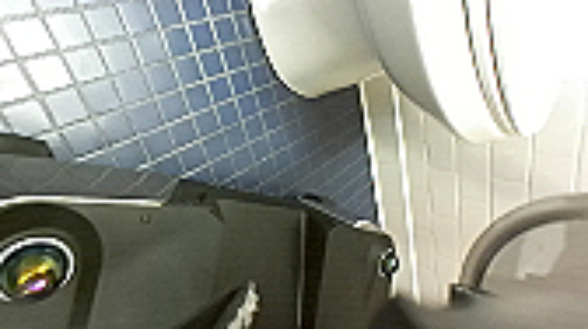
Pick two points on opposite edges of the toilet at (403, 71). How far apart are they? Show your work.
Actual size ≈ 49.0 cm
Edge pixels: (278, 71), (558, 71)
Size in pixels = 558 − 278 = 280 px
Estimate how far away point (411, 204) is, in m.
0.992
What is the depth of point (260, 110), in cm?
70.3
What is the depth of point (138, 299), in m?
0.300
